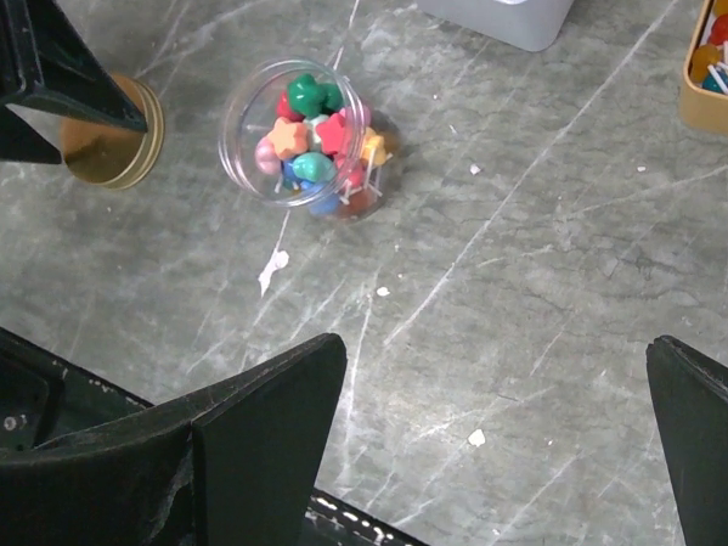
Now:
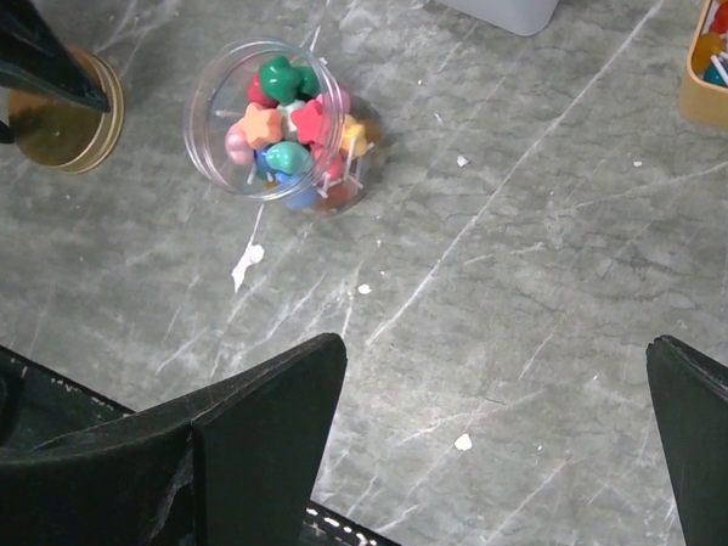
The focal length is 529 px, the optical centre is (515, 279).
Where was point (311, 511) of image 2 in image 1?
[331, 506]
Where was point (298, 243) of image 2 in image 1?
[320, 249]
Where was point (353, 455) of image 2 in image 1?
[371, 451]
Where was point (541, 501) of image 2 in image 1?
[552, 495]
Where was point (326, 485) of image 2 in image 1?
[345, 481]
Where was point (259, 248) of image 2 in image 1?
[284, 254]
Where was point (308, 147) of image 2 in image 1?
[331, 157]
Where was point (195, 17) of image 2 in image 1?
[228, 42]
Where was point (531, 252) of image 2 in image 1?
[541, 254]
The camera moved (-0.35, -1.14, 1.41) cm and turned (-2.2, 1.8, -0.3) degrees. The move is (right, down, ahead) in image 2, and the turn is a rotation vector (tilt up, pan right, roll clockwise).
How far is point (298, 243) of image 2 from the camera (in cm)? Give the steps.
In image 1: (320, 249)
Lens distortion: small
With the camera's turn undone = (320, 249) rotated by (2.2, -1.8, 0.3) degrees = (300, 227)
Parallax in y = 227 - 243 = -16 px
Pixels from centre = 227 - 279 = -52 px
Depth = (focal length * move down - pixels from centre * move ahead) / parallax = (529 * (-1.14) - (-52) * 1.41) / (-16) = (-603.06 - (-73.32)) / (-16) = -529.74 / (-16) = 33.1 cm
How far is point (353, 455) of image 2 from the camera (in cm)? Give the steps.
In image 1: (371, 451)
Lens distortion: small
With the camera's turn undone = (371, 451) rotated by (2.2, -1.8, 0.3) degrees = (354, 429)
Parallax in y = 429 - 455 = -26 px
Pixels from centre = 429 - 279 = 150 px
Depth = (focal length * move down - pixels from centre * move ahead) / parallax = (529 * (-1.14) - 150 * 1.41) / (-26) = (-603.06 - 211.5) / (-26) = -814.56 / (-26) = 31.3 cm
